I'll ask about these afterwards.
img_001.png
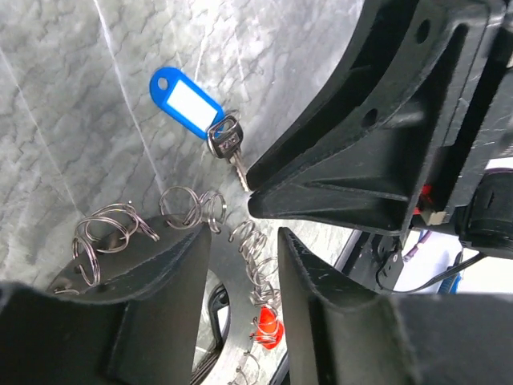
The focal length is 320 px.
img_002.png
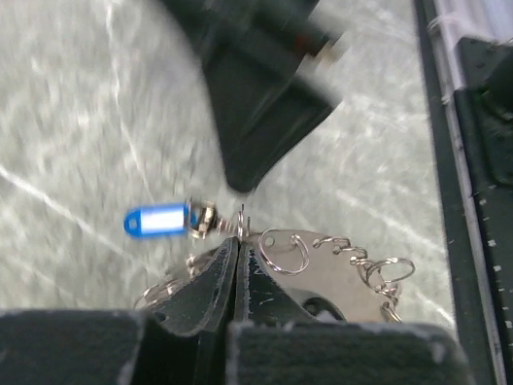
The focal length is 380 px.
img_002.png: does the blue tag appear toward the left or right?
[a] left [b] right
[a]
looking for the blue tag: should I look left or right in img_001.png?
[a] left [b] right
[a]
